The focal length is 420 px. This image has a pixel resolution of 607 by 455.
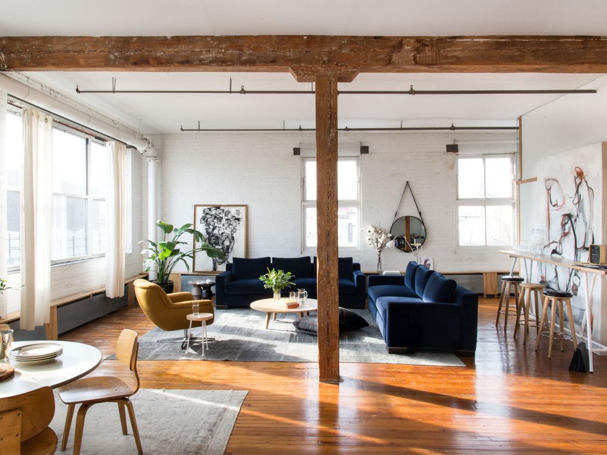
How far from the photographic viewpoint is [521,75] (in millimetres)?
5353

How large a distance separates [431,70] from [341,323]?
3.48 m

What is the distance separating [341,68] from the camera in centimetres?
416

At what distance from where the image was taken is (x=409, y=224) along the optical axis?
28.8 feet

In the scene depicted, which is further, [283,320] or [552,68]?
[283,320]

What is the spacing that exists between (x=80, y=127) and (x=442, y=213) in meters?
6.97

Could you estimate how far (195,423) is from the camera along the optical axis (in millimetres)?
3288

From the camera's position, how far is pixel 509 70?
429 centimetres

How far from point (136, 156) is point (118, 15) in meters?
5.14

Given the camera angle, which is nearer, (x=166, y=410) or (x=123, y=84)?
(x=166, y=410)

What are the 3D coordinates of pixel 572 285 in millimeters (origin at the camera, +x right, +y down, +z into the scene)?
(3686, 800, 5807)

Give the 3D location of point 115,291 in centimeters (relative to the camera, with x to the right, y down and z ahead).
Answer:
(-321, 109, 700)

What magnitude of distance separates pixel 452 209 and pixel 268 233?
12.9 feet

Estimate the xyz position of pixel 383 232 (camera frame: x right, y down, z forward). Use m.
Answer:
(1.66, 0.11, 8.73)

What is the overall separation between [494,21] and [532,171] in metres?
3.63

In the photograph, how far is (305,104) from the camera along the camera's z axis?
6824mm

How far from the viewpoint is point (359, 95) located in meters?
6.31

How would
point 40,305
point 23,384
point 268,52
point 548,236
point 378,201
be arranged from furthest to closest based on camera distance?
1. point 378,201
2. point 548,236
3. point 40,305
4. point 268,52
5. point 23,384

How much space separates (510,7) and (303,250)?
603 centimetres

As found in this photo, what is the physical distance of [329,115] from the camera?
416 cm

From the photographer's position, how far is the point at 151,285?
4.89 m

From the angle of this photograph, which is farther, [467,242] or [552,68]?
[467,242]

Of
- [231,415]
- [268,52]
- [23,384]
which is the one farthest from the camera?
[268,52]
